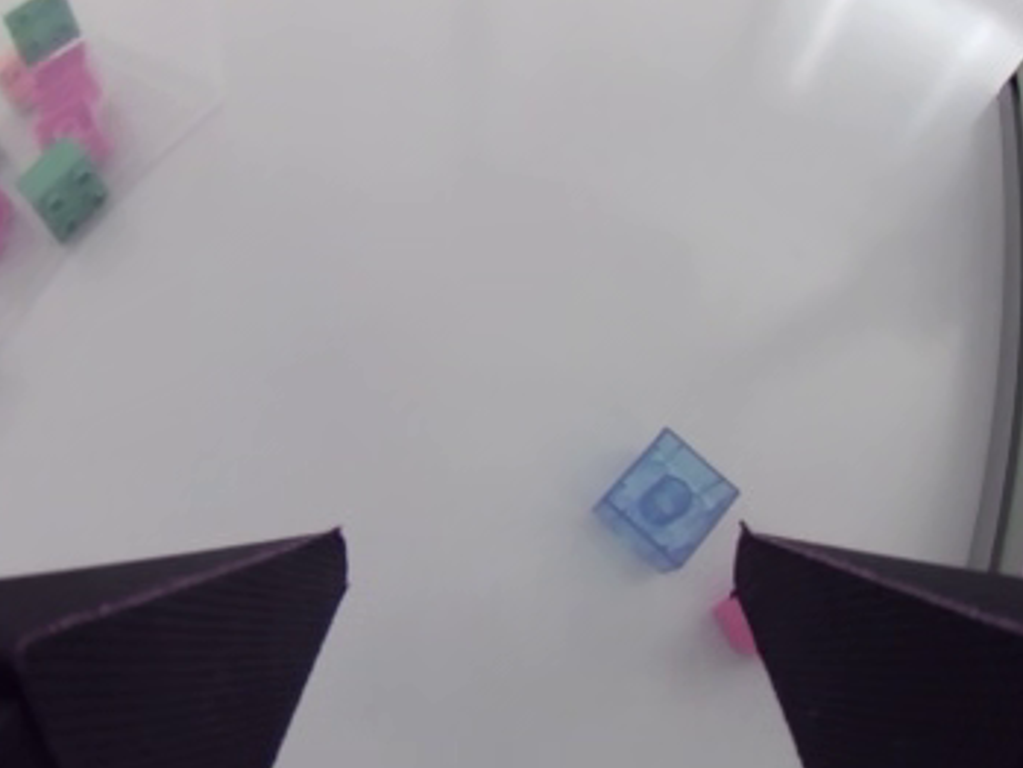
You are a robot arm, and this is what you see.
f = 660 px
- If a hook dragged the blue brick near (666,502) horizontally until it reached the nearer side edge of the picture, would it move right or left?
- right
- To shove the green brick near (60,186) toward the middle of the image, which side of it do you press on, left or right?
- left
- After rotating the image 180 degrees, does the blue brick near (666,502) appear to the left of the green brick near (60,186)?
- yes
